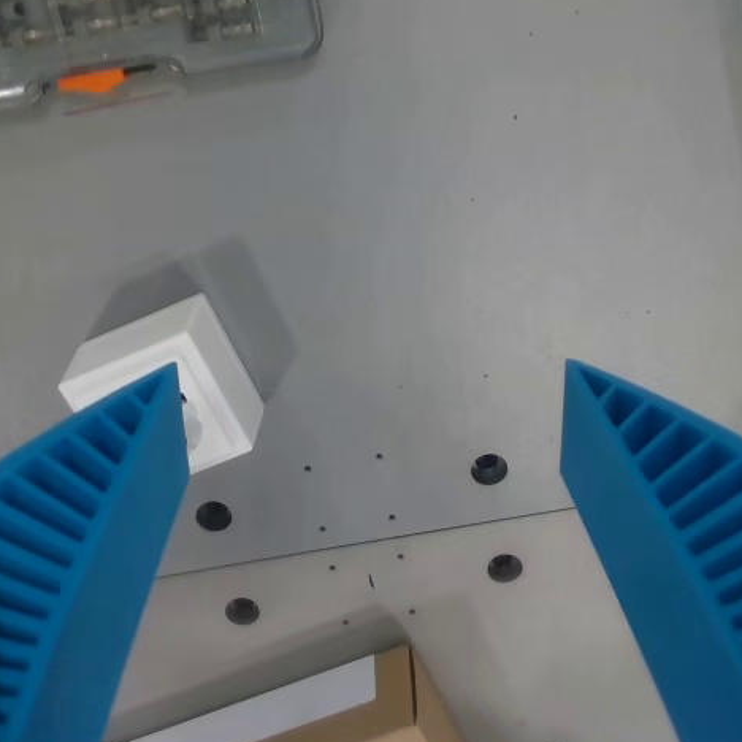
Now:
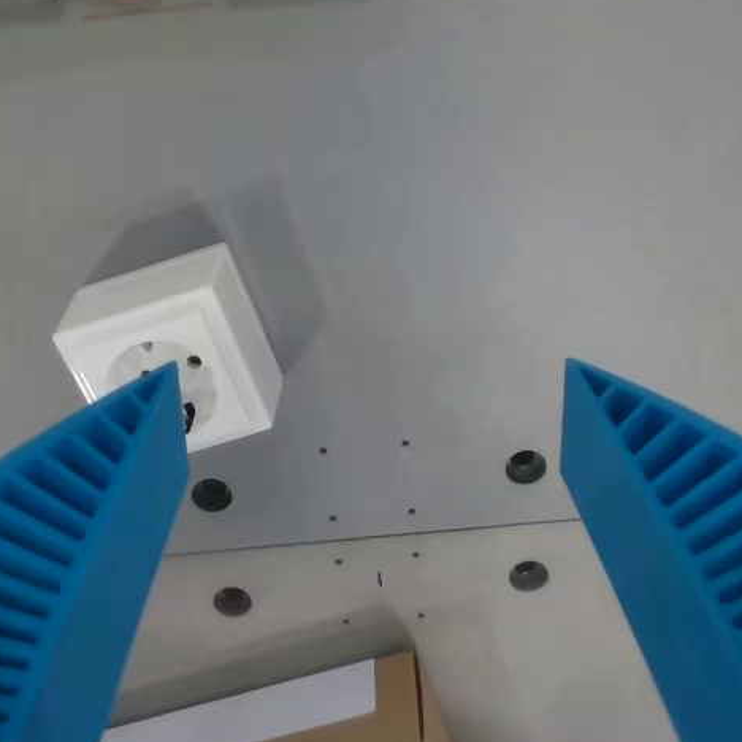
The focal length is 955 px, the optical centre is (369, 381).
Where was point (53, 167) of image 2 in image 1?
[49, 242]
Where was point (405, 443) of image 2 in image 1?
[378, 456]
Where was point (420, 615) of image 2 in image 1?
[411, 612]
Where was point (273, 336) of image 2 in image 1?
[252, 371]
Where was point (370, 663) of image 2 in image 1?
[370, 658]
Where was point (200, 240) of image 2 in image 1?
[181, 293]
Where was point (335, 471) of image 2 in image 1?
[320, 486]
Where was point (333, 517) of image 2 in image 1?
[323, 528]
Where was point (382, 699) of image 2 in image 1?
[381, 688]
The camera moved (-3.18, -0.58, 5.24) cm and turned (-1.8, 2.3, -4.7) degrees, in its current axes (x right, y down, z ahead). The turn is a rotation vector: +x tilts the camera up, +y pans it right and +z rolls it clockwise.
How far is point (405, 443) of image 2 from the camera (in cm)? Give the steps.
In image 1: (378, 456)
Lens distortion: small
With the camera's turn undone = (378, 456) rotated by (1.8, -2.3, 4.7) degrees = (335, 425)
Parallax in x = 335 - 405 = -70 px
Pixels from centre = 335 - 369 = -34 px
Depth = (focal length * move right - pixels from centre * move ahead) / parallax = (955 * (-3.18) - (-34) * 5.24) / (-70) = (-3036.9 - (-178.16)) / (-70) = -2858.74 / (-70) = 40.8 cm
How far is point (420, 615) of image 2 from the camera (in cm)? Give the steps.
In image 1: (411, 612)
Lens distortion: small
With the camera's turn undone = (411, 612) rotated by (1.8, -2.3, 4.7) degrees = (355, 581)
Parallax in x = 355 - 420 = -65 px
Pixels from centre = 355 - 369 = -14 px
Depth = (focal length * move right - pixels from centre * move ahead) / parallax = (955 * (-3.18) - (-14) * 5.24) / (-65) = (-3036.9 - (-73.36)) / (-65) = -2963.54 / (-65) = 45.6 cm
